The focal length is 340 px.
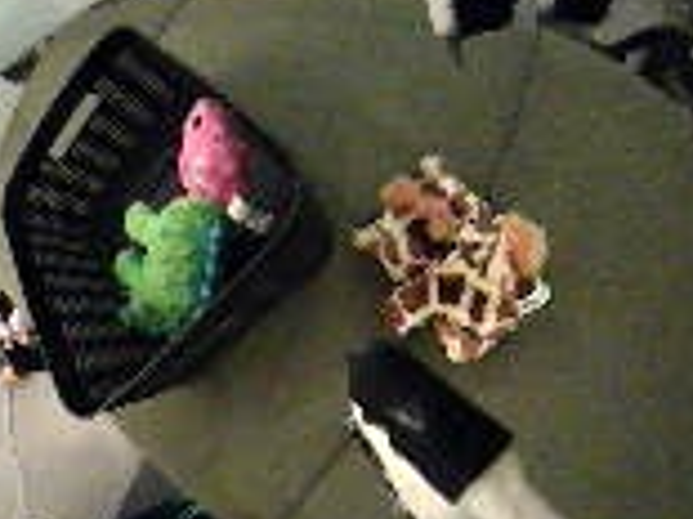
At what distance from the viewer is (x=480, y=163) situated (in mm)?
346

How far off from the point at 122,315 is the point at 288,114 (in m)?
0.32

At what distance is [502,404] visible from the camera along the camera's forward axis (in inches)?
11.37

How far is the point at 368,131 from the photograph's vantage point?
0.38 metres

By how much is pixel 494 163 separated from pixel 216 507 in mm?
487

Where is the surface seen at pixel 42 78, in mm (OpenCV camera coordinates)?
(-728, -562, 638)

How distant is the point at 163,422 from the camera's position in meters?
0.35

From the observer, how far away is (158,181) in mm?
423

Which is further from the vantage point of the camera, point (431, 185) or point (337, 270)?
point (337, 270)

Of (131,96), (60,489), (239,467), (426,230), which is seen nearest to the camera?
(426,230)

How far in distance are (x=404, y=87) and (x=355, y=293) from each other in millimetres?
236

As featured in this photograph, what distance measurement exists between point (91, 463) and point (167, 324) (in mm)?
1180

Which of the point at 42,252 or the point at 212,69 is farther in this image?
the point at 212,69

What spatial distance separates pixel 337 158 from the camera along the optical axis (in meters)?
0.38

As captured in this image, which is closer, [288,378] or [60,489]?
[288,378]

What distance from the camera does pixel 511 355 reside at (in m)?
0.30

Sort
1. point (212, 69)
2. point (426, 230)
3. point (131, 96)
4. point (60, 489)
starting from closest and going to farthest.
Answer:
point (426, 230)
point (131, 96)
point (212, 69)
point (60, 489)

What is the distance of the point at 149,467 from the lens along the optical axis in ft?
1.49

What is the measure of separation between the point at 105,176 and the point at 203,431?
0.41 meters

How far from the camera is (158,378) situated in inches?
9.33

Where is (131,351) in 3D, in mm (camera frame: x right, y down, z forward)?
(-250, 101, 334)

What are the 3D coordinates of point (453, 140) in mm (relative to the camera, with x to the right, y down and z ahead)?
(112, -122, 357)

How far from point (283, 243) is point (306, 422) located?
202 mm
